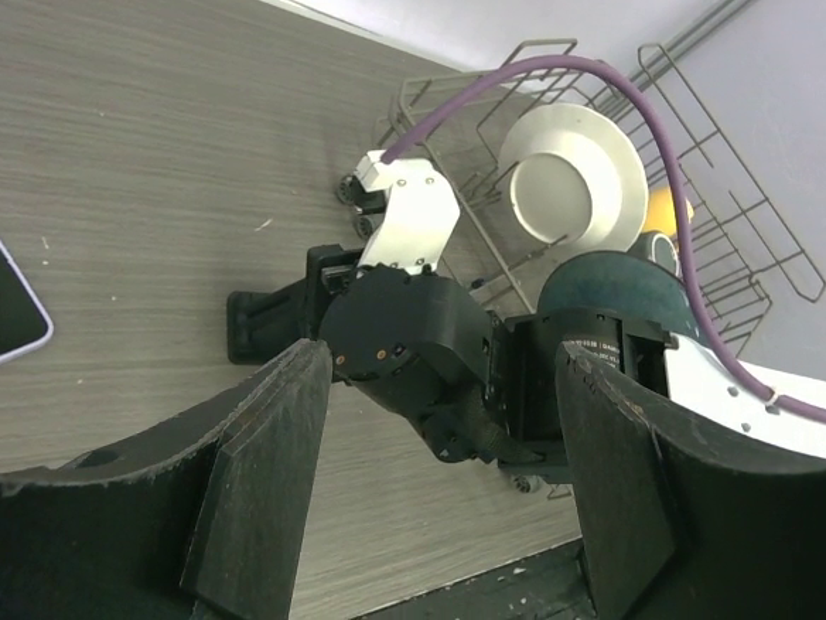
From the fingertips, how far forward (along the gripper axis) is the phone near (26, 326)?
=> around 0.155m
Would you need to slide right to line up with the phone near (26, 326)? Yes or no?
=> no
